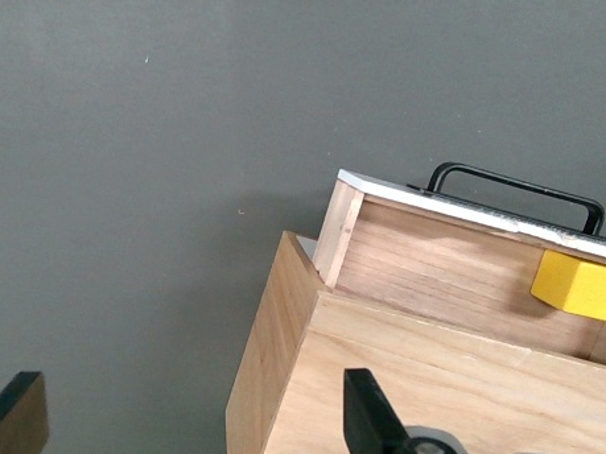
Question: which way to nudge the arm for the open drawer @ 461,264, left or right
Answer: Right.

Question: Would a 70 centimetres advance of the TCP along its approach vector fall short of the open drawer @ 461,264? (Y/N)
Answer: N.

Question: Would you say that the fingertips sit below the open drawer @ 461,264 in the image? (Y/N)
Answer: Y.

